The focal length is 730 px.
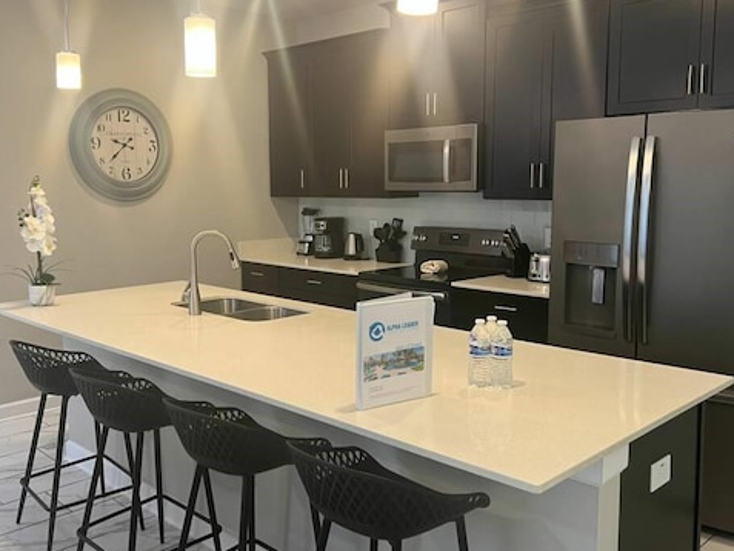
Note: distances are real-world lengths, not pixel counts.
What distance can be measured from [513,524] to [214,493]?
1377 millimetres

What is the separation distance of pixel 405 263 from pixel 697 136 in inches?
93.7

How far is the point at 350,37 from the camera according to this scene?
4.86 metres

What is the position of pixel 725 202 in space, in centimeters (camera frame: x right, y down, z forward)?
(140, -29, 290)

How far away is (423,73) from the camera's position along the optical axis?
14.6ft

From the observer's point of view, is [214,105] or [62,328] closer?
[62,328]

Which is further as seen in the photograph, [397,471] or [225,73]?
[225,73]

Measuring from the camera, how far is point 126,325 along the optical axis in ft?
9.62

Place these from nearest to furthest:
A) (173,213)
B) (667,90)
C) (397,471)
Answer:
(397,471)
(667,90)
(173,213)

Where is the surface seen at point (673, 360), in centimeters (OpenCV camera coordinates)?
(127, 35, 310)

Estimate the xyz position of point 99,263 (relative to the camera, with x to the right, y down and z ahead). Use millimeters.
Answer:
(-1752, -76, 4671)

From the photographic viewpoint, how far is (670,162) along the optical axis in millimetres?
3019

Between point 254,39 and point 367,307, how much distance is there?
4134 mm

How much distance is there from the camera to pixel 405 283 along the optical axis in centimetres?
430

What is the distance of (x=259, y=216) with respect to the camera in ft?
18.4

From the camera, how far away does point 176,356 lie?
2.41 meters

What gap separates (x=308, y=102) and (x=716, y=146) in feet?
9.93

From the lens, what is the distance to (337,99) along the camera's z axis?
5.00m

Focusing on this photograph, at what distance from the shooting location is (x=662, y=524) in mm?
2059

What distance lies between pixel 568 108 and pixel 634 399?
2254 mm

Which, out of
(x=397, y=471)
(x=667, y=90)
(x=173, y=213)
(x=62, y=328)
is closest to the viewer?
(x=397, y=471)

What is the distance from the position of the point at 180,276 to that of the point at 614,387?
12.1 feet

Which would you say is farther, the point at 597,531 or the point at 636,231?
the point at 636,231
